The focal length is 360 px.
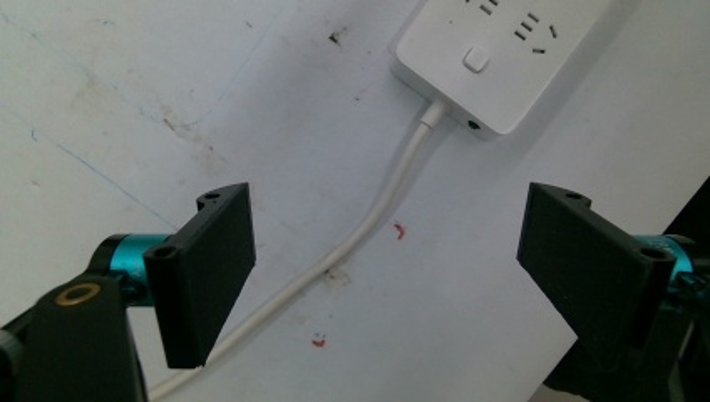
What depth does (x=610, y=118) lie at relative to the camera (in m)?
0.242

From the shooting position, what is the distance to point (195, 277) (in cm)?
7.3

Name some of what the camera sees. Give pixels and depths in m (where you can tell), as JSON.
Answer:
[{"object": "strip", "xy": [501, 51], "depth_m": 0.212}, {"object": "cord", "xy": [369, 223]}]

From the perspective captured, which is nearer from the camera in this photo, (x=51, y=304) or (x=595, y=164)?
(x=51, y=304)

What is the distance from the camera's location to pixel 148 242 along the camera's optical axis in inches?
3.15

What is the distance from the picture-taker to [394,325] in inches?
9.92

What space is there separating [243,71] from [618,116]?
0.253 metres

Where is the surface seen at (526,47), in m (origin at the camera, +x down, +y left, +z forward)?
(-0.090, -0.101, 0.212)

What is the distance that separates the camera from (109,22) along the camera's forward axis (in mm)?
243

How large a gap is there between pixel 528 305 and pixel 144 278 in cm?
24.6

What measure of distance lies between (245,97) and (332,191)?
0.086m

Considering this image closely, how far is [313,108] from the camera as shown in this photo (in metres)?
0.244

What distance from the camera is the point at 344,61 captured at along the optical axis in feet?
0.795

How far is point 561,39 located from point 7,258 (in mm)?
391

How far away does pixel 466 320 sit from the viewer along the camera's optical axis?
0.824ft

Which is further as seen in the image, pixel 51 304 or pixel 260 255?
pixel 260 255

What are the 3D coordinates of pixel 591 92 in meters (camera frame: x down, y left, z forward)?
(-0.072, -0.158, 0.241)
